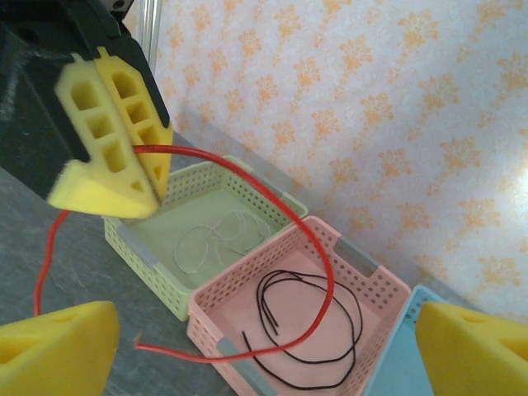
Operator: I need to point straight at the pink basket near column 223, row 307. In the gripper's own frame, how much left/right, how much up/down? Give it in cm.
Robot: It's 6.5 centimeters to the left and 28.1 centimeters down in the gripper's frame.
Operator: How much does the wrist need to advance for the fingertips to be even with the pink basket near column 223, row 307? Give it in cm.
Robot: Estimated 28.4 centimeters.
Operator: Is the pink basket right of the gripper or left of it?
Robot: Left, as far as I can tell.
